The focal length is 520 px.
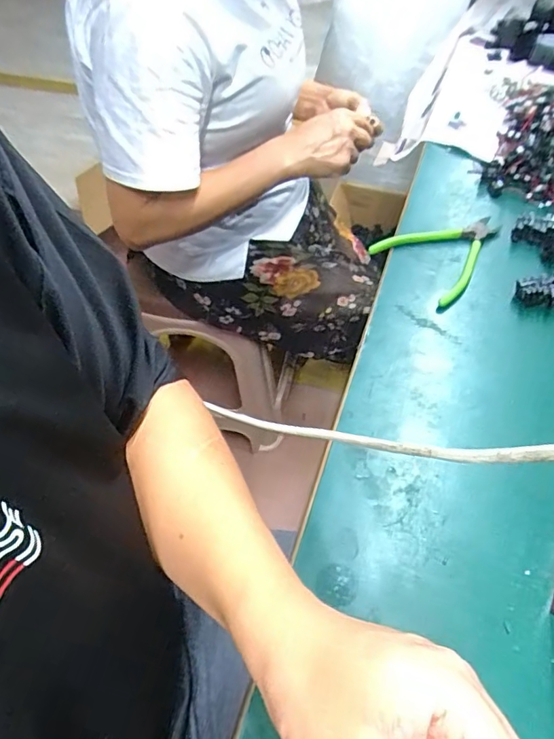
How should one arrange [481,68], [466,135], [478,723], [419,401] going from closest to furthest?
[478,723] < [419,401] < [466,135] < [481,68]

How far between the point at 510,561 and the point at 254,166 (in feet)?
1.724

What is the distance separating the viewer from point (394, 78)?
1244mm

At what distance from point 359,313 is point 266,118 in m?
0.353

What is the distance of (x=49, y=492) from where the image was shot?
0.239 metres

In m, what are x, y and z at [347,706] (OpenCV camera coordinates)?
(0.028, 0.135, 0.210)

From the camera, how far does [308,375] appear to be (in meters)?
1.214

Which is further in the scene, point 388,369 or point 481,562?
point 388,369

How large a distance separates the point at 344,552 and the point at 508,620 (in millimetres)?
115

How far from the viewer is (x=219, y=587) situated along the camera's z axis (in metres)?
0.277

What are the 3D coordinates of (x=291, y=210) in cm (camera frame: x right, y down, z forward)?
(2.4, -26.1, 85.9)

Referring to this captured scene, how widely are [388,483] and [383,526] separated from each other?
0.035 m

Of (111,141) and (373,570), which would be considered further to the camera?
(111,141)

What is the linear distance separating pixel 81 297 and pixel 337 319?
67.4cm

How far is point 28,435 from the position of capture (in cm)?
22.7

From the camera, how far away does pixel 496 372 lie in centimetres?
46.5

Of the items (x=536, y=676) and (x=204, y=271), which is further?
(x=204, y=271)

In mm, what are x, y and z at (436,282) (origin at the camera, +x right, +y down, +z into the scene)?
(167, -91, 547)

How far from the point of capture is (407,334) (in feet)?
1.658

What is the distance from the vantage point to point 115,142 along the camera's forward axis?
59.3cm

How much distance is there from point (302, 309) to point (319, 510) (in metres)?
0.522

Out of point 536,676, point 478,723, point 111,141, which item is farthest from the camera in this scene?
point 111,141

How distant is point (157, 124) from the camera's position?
569 millimetres
